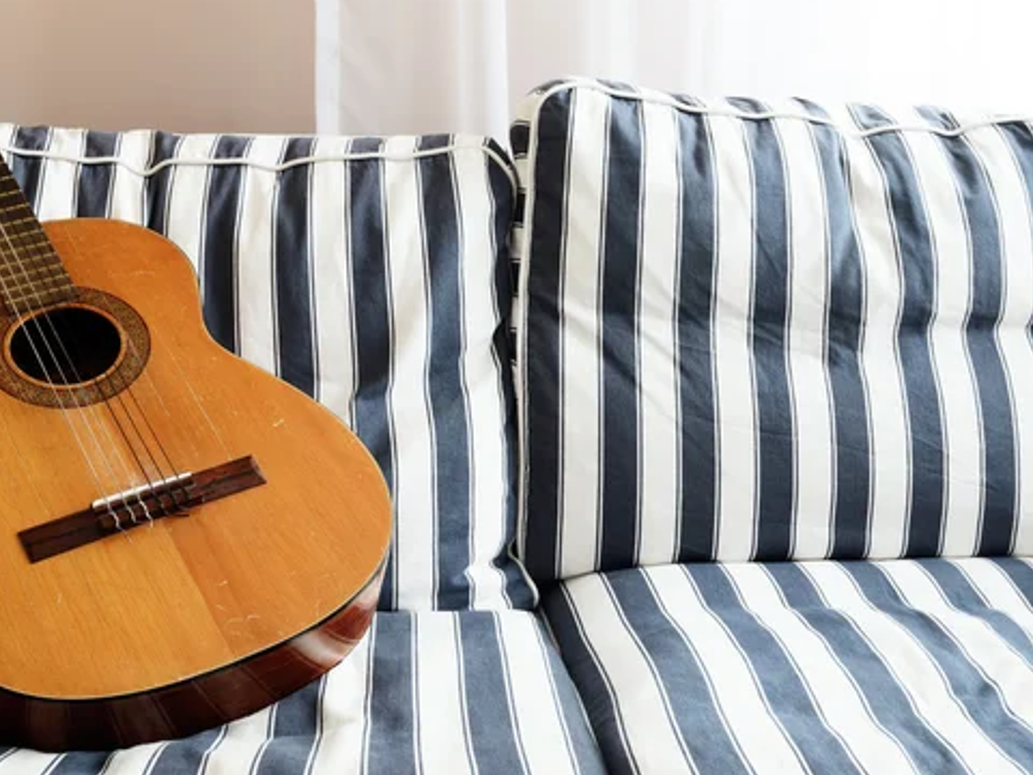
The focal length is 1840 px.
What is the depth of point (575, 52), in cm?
210.7
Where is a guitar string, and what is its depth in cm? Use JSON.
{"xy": [16, 313], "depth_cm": 169.3}
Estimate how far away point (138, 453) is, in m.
1.62
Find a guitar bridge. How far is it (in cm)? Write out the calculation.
Location: (140, 506)
Edge pixels: (24, 545), (259, 468)
Apparent size = sqrt((259 - 24)^2 + (545 - 468)^2) = 247 px
True size ≈ 21.1 cm
Depth = focal length * true size / apparent size = 1840 * 21.1 / 247 = 157.2 cm
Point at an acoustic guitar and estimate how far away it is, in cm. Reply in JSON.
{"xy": [100, 461], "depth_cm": 160.6}
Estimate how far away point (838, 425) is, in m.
1.83
